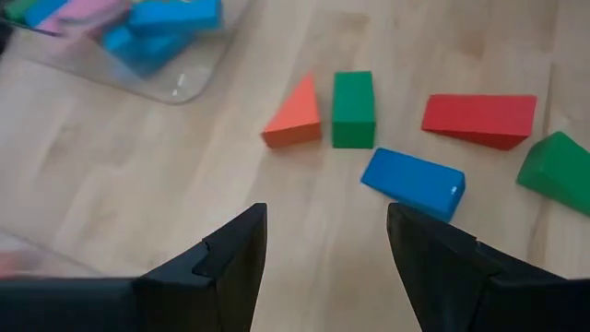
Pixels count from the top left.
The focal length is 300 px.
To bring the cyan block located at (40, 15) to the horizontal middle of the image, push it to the right.
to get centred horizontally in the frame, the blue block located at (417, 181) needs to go left.
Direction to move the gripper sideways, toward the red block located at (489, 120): right.
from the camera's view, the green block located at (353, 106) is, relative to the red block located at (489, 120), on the left.
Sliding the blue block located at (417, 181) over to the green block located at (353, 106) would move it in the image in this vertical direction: up.
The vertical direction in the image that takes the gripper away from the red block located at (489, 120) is down.
